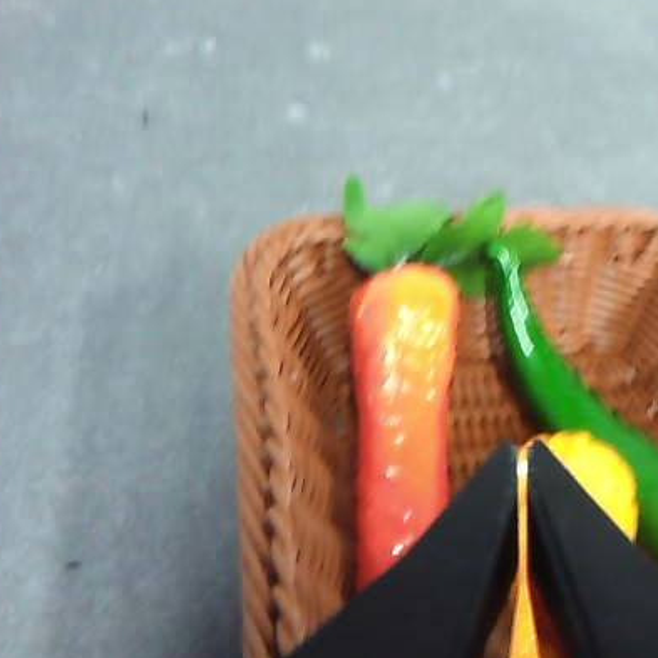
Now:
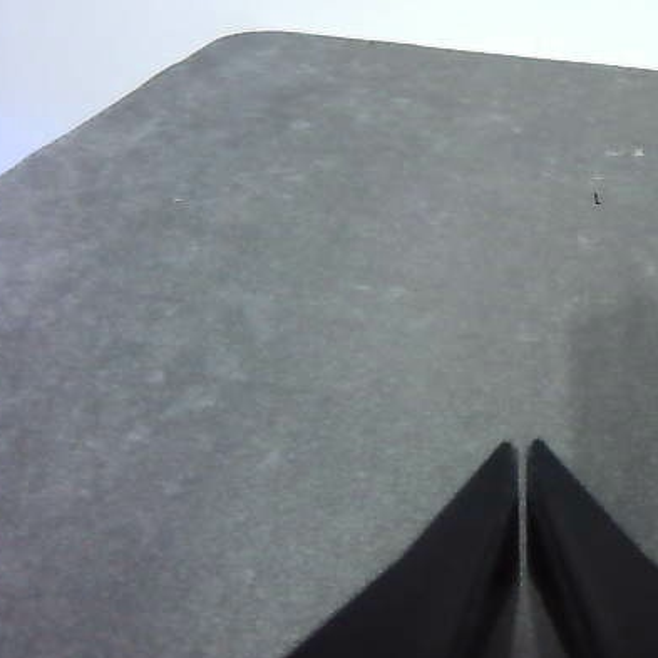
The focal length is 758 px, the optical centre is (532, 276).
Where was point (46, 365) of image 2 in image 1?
out of view
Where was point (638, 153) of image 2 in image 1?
[209, 46]
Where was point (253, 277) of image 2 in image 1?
out of view
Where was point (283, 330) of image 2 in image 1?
out of view
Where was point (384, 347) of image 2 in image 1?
out of view
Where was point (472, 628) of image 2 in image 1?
on the gripper
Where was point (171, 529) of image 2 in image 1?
out of view
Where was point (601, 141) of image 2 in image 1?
[162, 32]
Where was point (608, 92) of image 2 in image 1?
out of view
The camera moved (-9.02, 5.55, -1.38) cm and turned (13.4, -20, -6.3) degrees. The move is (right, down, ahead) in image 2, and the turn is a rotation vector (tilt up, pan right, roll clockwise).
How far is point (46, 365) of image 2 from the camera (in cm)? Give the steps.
Match in image 1: out of view, so can't triangulate
Estimated depth ≈ 31.0 cm
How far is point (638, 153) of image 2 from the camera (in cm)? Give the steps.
Match in image 1: (209, 46)
Lens distortion: small
Corrected for the turn = (209, 46) rotated by (-13.4, 20, 6.3) degrees = (513, 225)
Parallax in x = 513 - 638 = -125 px
Pixels from centre = 513 - 532 = -19 px
Depth = (focal length · move right - pixels from centre · move ahead) / parallax = (758 · (-9.02) - (-19) · (-1.38)) / (-125) = (-6837.16 - 26.22) / (-125) = -6863.38 / (-125) = 54.9 cm
